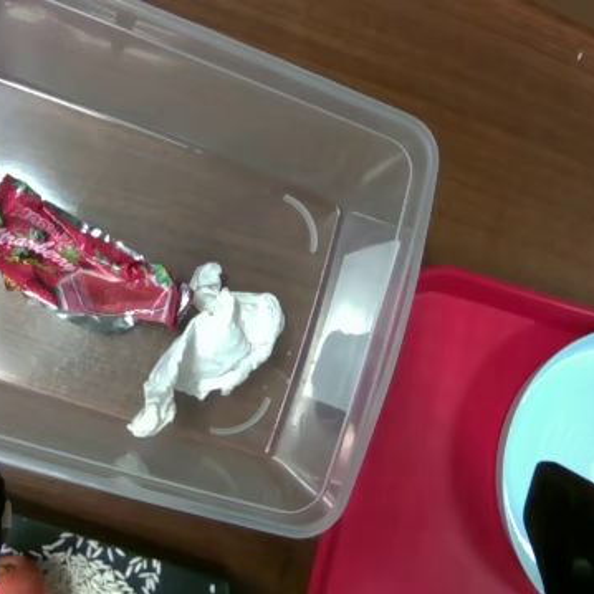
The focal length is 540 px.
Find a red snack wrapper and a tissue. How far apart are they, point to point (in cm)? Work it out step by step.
Red snack wrapper: at (63, 275), depth ≈ 27.4 cm
Tissue: at (212, 340), depth ≈ 27.2 cm
Difference across the image ≈ 8.3 cm
Depth difference = 27.4 - 27.2 = 0.2 cm
Straight-line distance = √(difference across the image² + depth difference²) = √(8.3² + 0.2²) = 8.3 cm
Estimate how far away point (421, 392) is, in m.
0.325
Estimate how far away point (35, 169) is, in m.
0.299
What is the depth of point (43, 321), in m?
0.291
